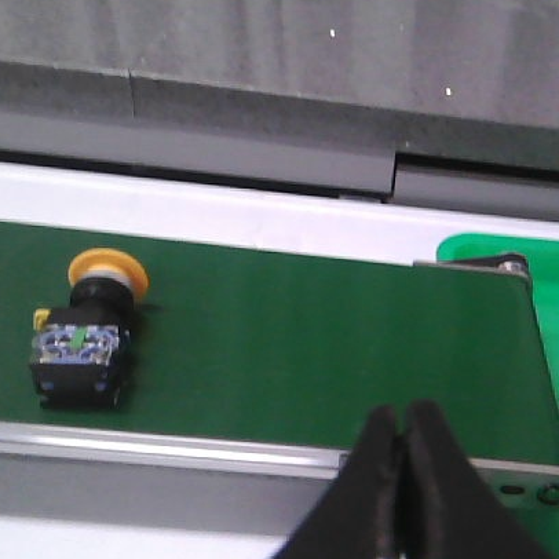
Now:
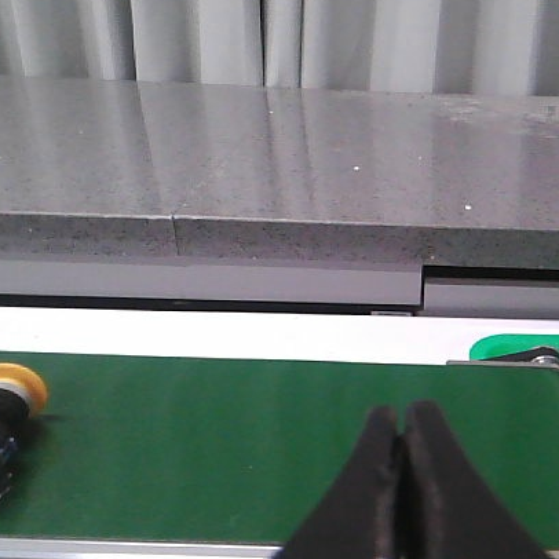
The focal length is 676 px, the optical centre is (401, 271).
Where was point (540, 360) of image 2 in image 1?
[507, 266]
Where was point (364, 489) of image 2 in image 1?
on the gripper
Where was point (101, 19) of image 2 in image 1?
out of view
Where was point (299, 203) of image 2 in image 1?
[268, 69]
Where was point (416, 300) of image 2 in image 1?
[386, 187]
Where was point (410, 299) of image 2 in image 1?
[381, 185]
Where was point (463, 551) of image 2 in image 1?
on the gripper
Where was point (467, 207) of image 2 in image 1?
[447, 90]
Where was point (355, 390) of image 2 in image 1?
[320, 285]
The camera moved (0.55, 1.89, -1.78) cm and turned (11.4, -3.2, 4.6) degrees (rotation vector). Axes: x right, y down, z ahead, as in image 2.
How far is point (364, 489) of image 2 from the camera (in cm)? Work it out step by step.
Match in image 1: it moves with the camera, so can't triangulate
Depth ≈ 8.4 cm
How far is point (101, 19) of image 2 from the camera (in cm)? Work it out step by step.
Match in image 1: out of view, so can't triangulate
Depth ≈ 111.5 cm
